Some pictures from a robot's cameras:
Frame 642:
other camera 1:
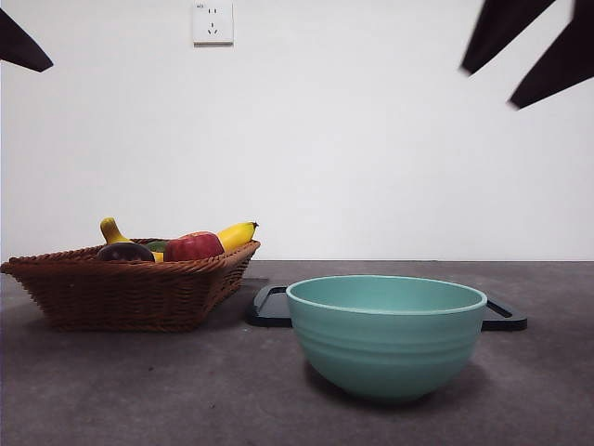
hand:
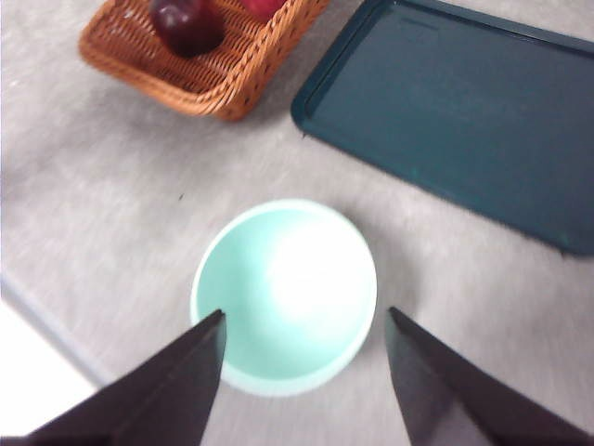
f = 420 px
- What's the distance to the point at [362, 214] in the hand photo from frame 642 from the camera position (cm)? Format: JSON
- {"estimate_cm": 32.3}
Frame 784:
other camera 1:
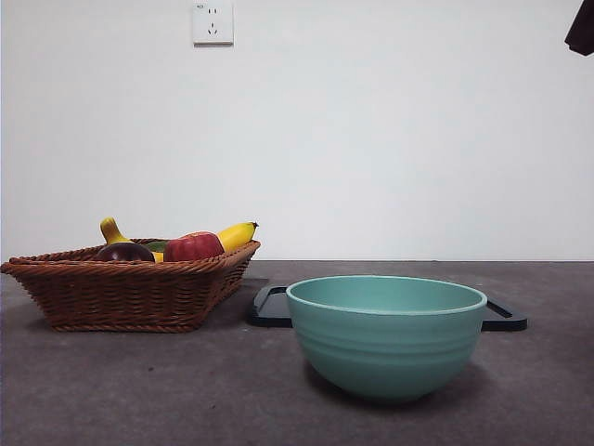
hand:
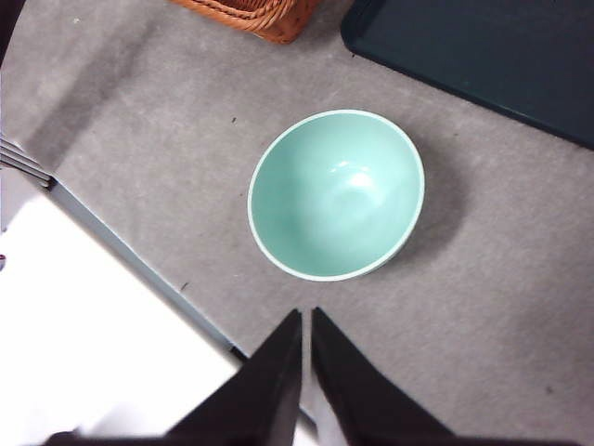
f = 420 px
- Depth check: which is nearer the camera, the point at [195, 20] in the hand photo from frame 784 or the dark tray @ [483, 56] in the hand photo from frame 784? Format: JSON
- {"estimate": "dark tray @ [483, 56] in the hand photo from frame 784"}
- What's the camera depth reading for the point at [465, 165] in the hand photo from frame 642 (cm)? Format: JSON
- {"estimate_cm": 31.1}
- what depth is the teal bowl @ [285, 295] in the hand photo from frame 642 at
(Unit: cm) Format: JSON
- {"estimate_cm": 31.7}
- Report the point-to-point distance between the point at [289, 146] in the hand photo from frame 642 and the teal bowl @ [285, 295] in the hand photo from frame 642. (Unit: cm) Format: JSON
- {"estimate_cm": 12.9}
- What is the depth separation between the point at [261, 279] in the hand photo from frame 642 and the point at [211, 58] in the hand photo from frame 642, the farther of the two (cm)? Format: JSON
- {"estimate_cm": 9.0}
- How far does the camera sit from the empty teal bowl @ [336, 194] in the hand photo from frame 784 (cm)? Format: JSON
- {"estimate_cm": 33.1}
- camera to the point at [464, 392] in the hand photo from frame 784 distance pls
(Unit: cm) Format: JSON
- {"estimate_cm": 26.4}
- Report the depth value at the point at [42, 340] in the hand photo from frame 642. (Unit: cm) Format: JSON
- {"estimate_cm": 35.7}
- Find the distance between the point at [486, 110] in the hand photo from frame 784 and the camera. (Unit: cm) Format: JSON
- {"estimate_cm": 31.2}
